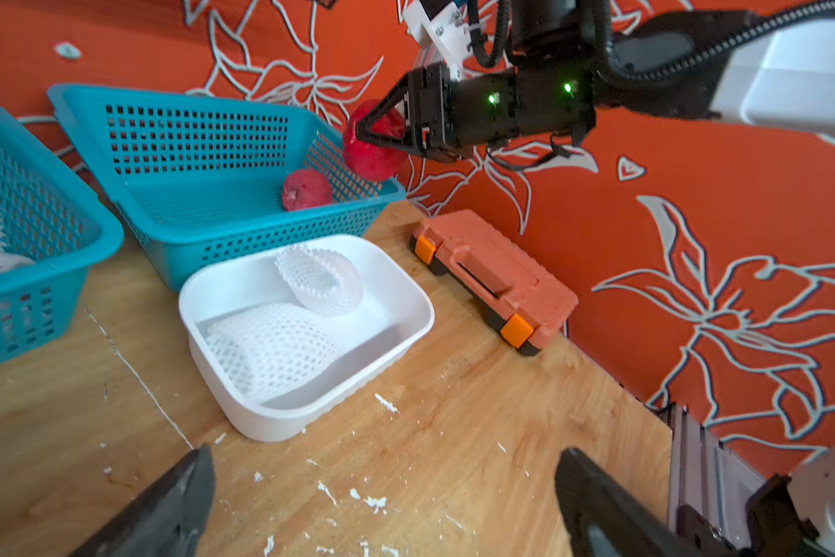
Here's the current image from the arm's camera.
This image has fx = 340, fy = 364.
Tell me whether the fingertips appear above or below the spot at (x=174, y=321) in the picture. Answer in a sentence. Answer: In the picture, the fingertips are below the spot at (x=174, y=321).
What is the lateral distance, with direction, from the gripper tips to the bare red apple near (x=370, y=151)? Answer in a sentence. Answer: The off-center distance of the bare red apple near (x=370, y=151) from the gripper centerline is 17 millimetres to the left.
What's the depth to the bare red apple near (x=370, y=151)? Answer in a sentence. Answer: The range from the camera to the bare red apple near (x=370, y=151) is 348 millimetres.
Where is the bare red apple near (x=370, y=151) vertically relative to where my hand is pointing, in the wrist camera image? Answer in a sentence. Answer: In the eye-in-hand camera, the up/down gap between the gripper's aim and the bare red apple near (x=370, y=151) is 31 millimetres up.
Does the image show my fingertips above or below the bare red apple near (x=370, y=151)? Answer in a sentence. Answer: In the image, the fingertips are below the bare red apple near (x=370, y=151).
